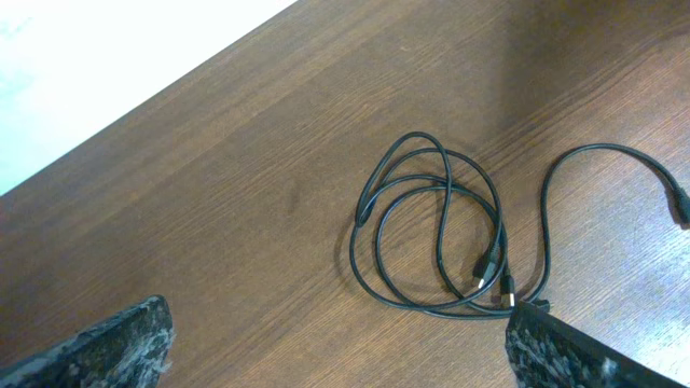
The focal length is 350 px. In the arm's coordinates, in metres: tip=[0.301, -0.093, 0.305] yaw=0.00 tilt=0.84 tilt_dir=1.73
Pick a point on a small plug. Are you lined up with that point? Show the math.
Small plug: at (507, 280)
Spot straight below the gripper: (393, 327)
Offset right in the picture ≈ 0.126 m
Offset up in the picture ≈ 0.048 m
Picture right, in the arm's axes = (cos(yaw), sin(yaw)) = (cos(0.00), sin(0.00)) = (1.000, 0.000)
Picture up, in the arm's axes = (-sin(yaw), cos(yaw)) = (0.000, 1.000)
Move = offset right * picture right + offset up * picture up = 0.126 * (1.000, 0.000) + 0.048 * (0.000, 1.000) = (0.126, 0.048) m
Target = tip + move = (0.301, -0.093) + (0.126, 0.048) = (0.427, -0.045) m
Distance to move = sqrt(0.126^2 + 0.048^2) = 0.135 m
Lined up (within 0.02 m)? 0.135 >= 0.02, so no
